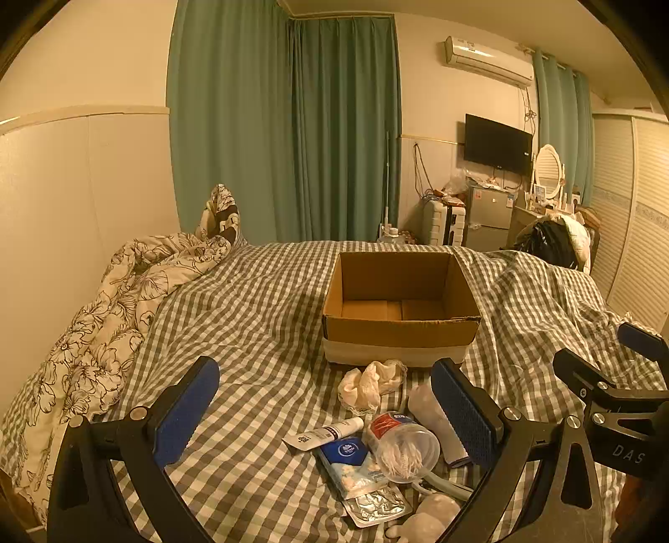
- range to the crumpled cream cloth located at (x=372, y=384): 31.3 centimetres.
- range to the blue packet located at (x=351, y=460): 22.5 centimetres.
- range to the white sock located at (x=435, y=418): 25.5 centimetres.
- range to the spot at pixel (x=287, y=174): 196.9 centimetres.
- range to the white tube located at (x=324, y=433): 25.1 centimetres.
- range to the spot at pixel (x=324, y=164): 212.9 centimetres.
